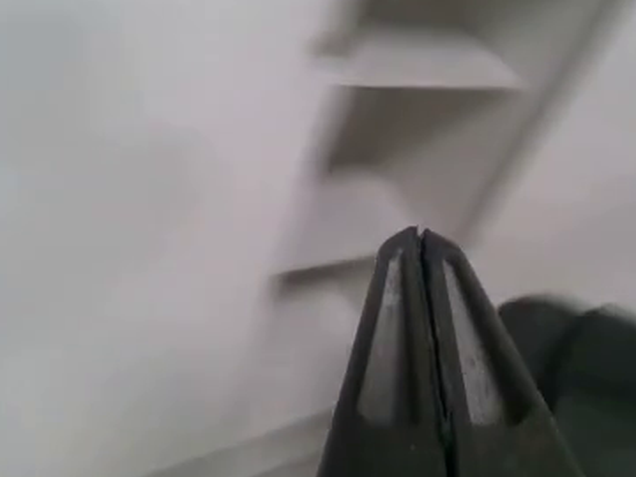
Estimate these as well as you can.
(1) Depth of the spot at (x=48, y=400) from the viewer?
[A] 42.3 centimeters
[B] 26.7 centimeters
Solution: [A]
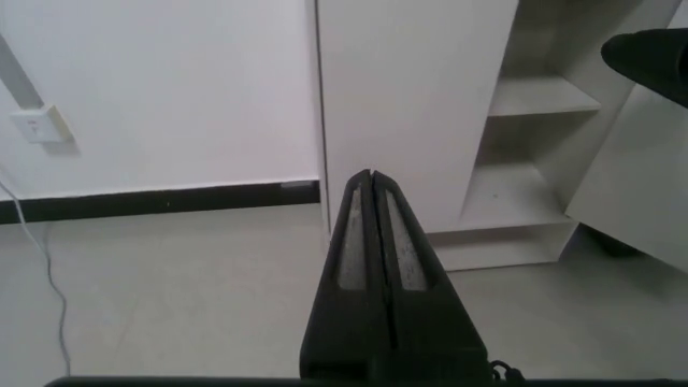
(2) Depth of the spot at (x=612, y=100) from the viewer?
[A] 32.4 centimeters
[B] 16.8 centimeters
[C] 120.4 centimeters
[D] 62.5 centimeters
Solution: [D]
